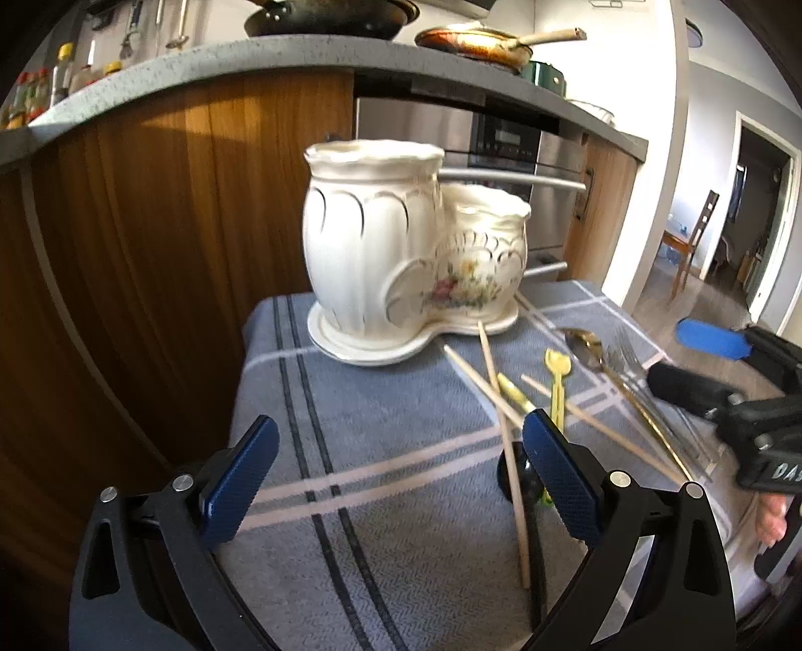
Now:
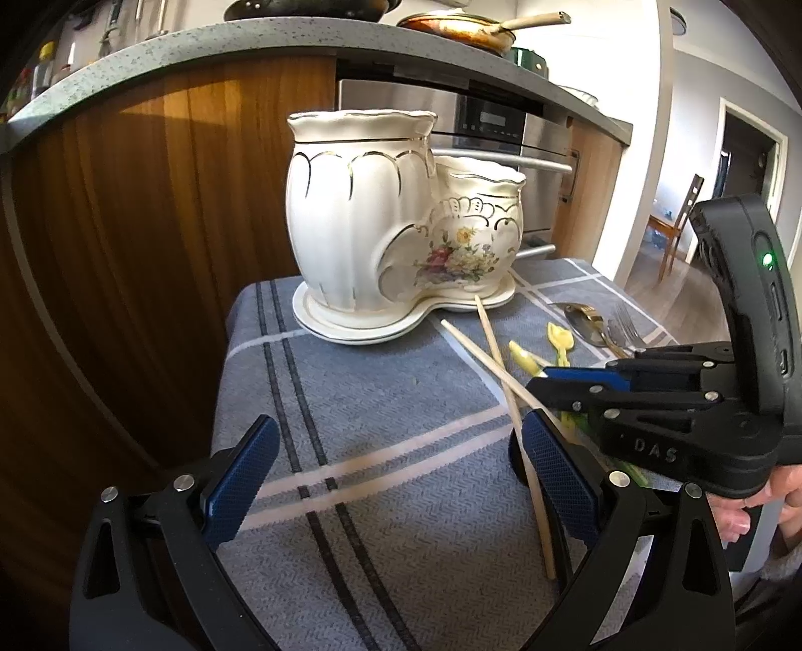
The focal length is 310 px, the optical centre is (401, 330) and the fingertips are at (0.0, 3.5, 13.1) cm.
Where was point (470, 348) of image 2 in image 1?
[468, 372]
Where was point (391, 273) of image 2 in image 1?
[398, 303]
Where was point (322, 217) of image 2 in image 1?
[335, 250]
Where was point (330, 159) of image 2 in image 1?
[343, 198]
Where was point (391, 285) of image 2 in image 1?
[398, 313]
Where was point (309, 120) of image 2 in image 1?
[324, 161]
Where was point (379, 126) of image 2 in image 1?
[389, 168]
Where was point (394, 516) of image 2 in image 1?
[389, 521]
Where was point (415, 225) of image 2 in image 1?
[421, 260]
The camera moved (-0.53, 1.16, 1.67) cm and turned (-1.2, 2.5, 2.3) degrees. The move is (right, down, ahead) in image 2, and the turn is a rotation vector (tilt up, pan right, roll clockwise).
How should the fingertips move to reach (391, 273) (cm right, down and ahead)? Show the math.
Same point in image 1: (398, 303)
Lens distortion: small
With the camera's turn undone = (398, 303) rotated by (1.2, -2.5, -2.3) degrees = (383, 297)
Parallax in y = 297 − 273 = 24 px
Pixels from centre = 297 − 330 = -33 px
Depth = (focal length × move down − pixels from centre × move ahead) ÷ parallax = (310 × 1.16 − (-33) × 1.67) ÷ 24 = (359.6 − (-55.11)) ÷ 24 = 414.71 ÷ 24 = 17.3 cm
Right of the camera = (x − centre x) × depth ÷ focal length = (391 − 401) × 17.3 ÷ 310 = -0.6 cm
Down from the camera = (y − centre y) × depth ÷ focal length = (273 − 330) × 17.3 ÷ 310 = -3.2 cm
Offset = (right, down, depth) − fingertips = (-0.6, -3.2, 17.3) − (0.0, 3.5, 13.1) = (-0.6, -6.7, 4.2) cm
If I closed now, would that point be between the fingertips? no
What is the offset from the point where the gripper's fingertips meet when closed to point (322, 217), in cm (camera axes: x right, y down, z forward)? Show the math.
Same point in image 1: (335, 250)
Lens distortion: too large to triangulate
Depth by eye ≈ 14.5 cm
Right of the camera ≈ -4.0 cm
Down from the camera ≈ -5.7 cm
Offset = (right, down, depth) − fingertips = (-4.0, -5.7, 14.5) − (0.0, 3.5, 13.1) = (-4.0, -9.2, 1.4) cm
If I closed now, would that point be between the fingertips? no
